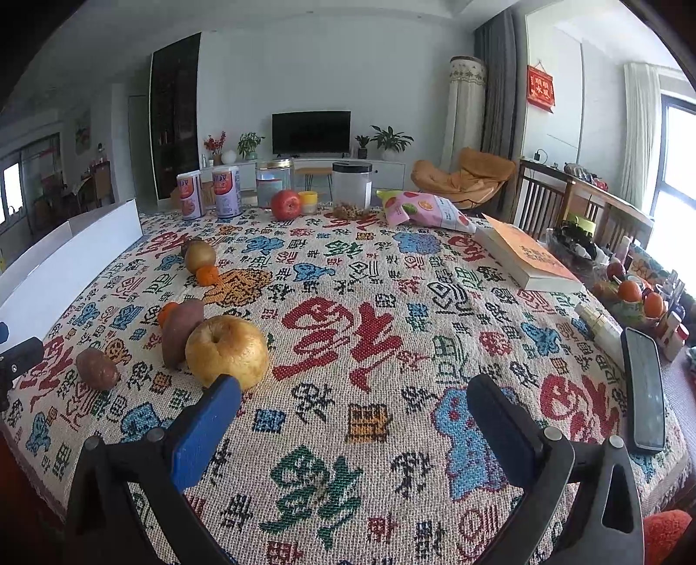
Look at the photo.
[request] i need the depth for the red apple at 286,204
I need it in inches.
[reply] 19.7 inches from the camera.
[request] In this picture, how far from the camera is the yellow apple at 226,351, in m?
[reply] The depth is 0.172 metres.
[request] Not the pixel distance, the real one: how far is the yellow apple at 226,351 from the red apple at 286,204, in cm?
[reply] Roughly 40.1 centimetres.
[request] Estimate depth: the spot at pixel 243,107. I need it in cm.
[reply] Depth: 229.0 centimetres.
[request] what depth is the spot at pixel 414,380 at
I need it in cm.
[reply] It's about 21.4 centimetres away.
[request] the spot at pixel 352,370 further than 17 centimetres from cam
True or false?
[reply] True
